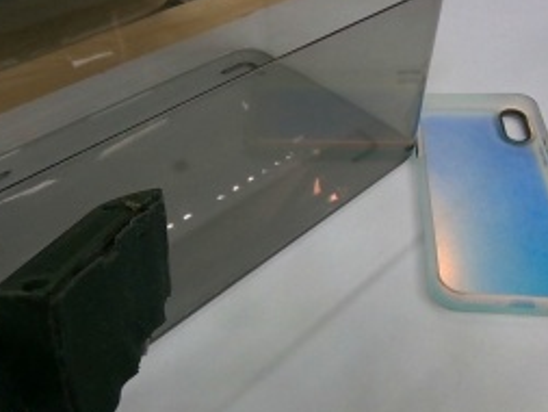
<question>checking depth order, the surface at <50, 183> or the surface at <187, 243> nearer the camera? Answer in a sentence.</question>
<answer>That's the surface at <50, 183>.</answer>
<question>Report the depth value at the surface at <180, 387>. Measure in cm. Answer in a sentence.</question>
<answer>Its depth is about 18.4 centimetres.</answer>
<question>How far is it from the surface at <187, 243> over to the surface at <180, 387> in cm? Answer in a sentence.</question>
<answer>I'd say 5.6 centimetres.</answer>
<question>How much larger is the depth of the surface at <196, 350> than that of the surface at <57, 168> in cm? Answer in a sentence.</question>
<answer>The surface at <196, 350> is farther by 6.8 centimetres.</answer>
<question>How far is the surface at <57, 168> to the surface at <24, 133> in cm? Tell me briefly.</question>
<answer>Straight line: 20.1 centimetres.</answer>
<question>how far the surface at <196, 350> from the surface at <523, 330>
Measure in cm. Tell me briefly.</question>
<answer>approx 13.4 centimetres</answer>
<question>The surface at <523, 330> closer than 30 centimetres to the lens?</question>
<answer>yes</answer>
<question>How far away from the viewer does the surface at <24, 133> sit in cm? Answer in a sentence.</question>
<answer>It's about 29.9 centimetres away.</answer>
